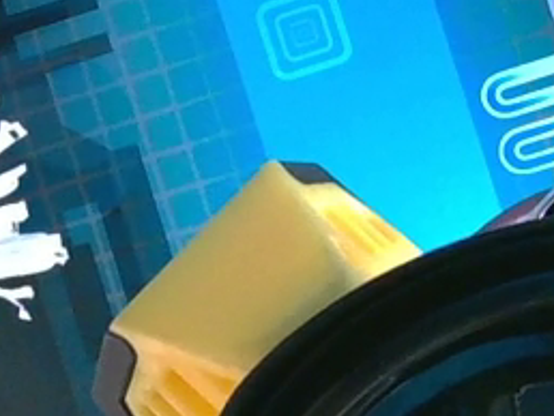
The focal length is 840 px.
Need depth of the surface at <419, 288> from the camera. I need it in meters. Round it.
0.08 m.

Determine the distance from the surface at <520, 277> to the surface at <217, 314>. I need it in meters. Round it.
0.04 m.

At what distance from the camera does the surface at <413, 277> appear? I need it in meters. Round it.
0.08 m.

Camera-to-surface at <48, 395> range? I need it in meters. Round it.
0.75 m.

